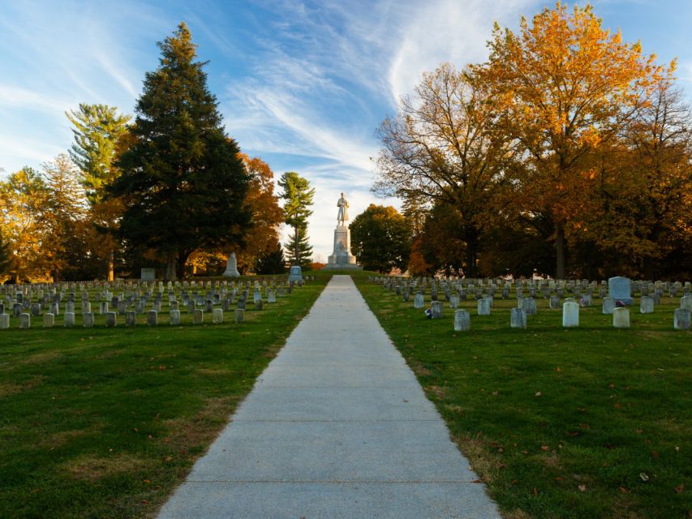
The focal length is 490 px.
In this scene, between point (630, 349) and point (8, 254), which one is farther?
point (8, 254)

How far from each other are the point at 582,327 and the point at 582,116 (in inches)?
778

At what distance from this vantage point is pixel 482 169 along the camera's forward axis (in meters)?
30.8

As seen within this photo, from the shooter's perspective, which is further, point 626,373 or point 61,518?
point 626,373

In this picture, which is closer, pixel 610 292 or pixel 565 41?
pixel 610 292

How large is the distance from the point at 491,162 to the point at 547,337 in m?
22.8

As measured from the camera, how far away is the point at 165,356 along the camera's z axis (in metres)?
8.26

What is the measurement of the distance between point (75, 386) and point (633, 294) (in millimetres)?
19597

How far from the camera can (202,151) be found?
107 ft

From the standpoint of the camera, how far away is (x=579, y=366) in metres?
7.23

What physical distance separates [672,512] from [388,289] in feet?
73.2

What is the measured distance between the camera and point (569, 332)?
10121 millimetres

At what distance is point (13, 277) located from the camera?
139 feet

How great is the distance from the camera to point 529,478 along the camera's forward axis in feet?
12.3

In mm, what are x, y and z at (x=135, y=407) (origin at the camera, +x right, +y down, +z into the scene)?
(-2411, 1699, 5568)

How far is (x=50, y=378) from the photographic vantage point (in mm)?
6858

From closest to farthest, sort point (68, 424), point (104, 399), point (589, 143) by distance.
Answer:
point (68, 424) → point (104, 399) → point (589, 143)

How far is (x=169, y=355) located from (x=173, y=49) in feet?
103

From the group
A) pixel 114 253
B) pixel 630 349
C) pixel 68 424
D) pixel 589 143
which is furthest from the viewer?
pixel 114 253

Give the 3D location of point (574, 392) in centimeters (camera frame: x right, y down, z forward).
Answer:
(281, 163, 599)

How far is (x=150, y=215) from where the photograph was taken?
31754 millimetres

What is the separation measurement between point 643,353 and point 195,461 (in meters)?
7.23

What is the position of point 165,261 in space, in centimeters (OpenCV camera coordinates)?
(-1448, 16, 3885)
